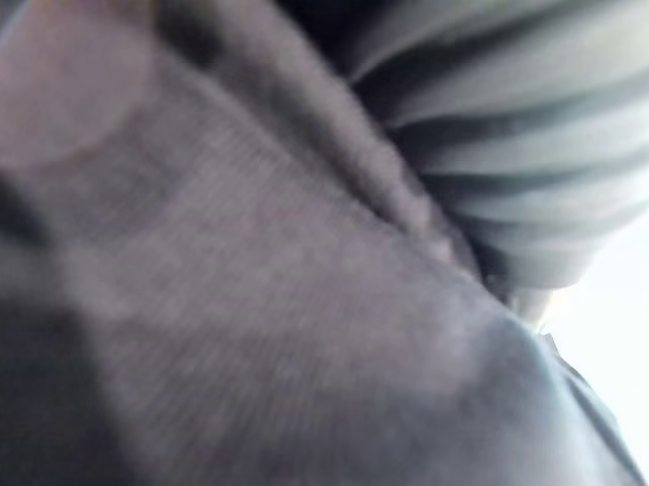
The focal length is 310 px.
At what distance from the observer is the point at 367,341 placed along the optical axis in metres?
0.062

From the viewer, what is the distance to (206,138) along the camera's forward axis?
6.8 cm

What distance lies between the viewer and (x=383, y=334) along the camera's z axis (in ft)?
0.210

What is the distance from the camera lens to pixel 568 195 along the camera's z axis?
0.067 m

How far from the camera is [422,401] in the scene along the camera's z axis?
59 mm

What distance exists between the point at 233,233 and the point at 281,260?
1.1 centimetres

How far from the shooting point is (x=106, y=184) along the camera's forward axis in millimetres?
62

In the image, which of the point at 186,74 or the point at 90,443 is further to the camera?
the point at 186,74

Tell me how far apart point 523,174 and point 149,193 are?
7.8 centimetres

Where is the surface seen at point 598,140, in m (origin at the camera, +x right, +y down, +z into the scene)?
(0.054, -0.020, 0.060)

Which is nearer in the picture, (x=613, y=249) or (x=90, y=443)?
(x=90, y=443)

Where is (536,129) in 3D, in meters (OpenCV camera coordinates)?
(0.041, -0.022, 0.060)

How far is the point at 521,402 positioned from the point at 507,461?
0.038 feet

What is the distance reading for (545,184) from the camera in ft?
0.218

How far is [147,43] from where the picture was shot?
66 millimetres

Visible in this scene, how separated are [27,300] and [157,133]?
38 mm

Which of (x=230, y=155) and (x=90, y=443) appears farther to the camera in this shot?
(x=230, y=155)

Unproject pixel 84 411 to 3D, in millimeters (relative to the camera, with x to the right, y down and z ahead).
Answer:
(-35, 24, 45)

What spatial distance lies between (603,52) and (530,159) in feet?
0.066

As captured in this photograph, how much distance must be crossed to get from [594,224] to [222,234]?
8.4 cm

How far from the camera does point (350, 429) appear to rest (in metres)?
0.052
